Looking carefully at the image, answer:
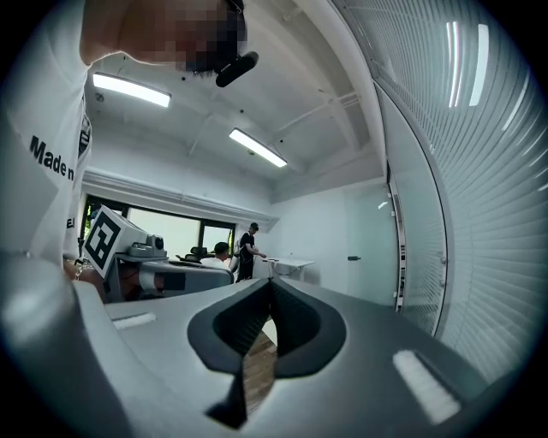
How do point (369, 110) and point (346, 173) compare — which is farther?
point (346, 173)

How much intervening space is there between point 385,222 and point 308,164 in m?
2.372

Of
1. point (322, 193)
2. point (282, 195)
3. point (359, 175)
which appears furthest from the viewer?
point (282, 195)

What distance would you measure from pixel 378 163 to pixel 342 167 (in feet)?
2.574

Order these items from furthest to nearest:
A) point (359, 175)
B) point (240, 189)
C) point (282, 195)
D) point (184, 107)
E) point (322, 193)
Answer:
point (282, 195), point (240, 189), point (322, 193), point (359, 175), point (184, 107)

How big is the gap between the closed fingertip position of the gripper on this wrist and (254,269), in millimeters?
3816

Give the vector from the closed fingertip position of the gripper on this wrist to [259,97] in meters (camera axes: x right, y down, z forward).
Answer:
(-0.197, -1.933, 1.520)

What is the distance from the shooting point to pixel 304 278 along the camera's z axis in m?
2.848

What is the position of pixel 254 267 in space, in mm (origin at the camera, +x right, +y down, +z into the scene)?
(-496, 1501, 3581)

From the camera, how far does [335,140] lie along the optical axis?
2.506m

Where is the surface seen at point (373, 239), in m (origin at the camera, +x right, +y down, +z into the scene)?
(1.769, 0.411, 1.899)

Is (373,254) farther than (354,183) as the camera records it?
No

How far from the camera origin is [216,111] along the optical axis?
1686 millimetres

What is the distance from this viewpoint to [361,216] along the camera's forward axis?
6.928 feet

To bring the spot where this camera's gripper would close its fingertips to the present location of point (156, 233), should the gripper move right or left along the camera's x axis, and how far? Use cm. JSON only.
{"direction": "left", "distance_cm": 243.4}

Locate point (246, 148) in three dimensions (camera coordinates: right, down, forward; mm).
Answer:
(-585, -1530, 2732)

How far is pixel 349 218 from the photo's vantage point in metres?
2.268

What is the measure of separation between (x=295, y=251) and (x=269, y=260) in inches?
28.96

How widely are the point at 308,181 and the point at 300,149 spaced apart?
2.825 feet

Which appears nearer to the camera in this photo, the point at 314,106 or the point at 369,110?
the point at 369,110

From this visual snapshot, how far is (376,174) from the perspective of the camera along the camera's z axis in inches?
82.44

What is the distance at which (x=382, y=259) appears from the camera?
5.670ft

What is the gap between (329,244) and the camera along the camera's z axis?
2554 millimetres

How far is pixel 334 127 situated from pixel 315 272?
309.6 cm

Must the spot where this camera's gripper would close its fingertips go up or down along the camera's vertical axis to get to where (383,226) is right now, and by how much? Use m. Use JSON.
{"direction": "down", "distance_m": 0.132}

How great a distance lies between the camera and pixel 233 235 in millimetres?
3524

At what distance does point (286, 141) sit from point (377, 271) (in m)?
3.079
